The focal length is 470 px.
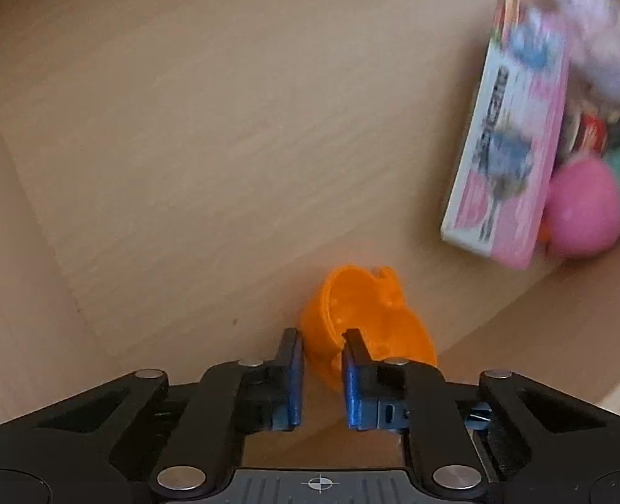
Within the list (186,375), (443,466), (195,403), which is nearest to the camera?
(443,466)

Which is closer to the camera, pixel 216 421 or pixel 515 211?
pixel 216 421

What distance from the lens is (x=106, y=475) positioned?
2.33 inches

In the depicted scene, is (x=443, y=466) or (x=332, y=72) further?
(x=332, y=72)

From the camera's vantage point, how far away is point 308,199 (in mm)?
190

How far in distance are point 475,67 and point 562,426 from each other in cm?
17.9

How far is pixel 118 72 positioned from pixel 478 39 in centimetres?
16.8

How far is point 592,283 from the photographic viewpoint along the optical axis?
0.624 feet

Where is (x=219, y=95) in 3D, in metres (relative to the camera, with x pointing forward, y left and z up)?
(0.183, 0.037, 0.064)

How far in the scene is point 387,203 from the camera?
19.6 cm

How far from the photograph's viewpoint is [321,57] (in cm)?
19.0

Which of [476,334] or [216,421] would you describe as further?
[476,334]

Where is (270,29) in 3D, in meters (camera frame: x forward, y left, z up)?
(0.186, 0.017, 0.095)

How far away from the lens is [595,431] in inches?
2.59

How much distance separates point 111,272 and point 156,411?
10.2 cm

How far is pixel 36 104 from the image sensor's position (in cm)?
16.5

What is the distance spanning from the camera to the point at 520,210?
0.186 meters

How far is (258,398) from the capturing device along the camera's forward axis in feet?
0.335

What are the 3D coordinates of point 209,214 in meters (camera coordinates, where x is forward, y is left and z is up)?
(0.183, 0.040, 0.015)

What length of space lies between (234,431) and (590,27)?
0.231m

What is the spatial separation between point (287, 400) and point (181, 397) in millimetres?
26

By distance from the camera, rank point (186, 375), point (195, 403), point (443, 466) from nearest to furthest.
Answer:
point (443, 466) → point (195, 403) → point (186, 375)

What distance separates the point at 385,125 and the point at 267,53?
5.9cm
